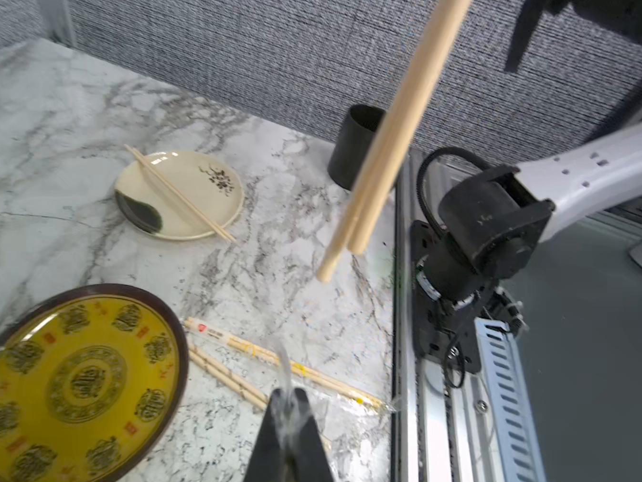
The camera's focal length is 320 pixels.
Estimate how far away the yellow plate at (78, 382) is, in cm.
24.0
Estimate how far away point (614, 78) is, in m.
0.473
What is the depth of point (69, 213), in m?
0.349
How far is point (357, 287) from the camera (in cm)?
37.1
